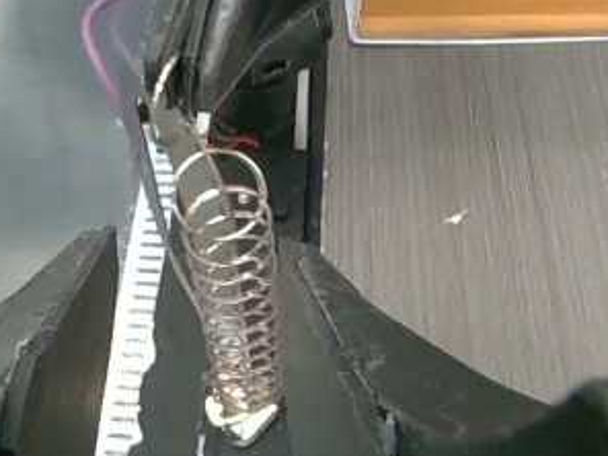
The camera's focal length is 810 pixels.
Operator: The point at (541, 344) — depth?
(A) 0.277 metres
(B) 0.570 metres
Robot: B
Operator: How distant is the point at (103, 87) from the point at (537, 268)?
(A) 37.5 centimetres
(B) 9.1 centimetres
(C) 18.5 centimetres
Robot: A
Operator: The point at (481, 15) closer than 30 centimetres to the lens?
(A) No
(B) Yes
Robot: A
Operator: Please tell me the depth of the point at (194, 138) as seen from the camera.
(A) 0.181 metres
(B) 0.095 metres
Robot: A
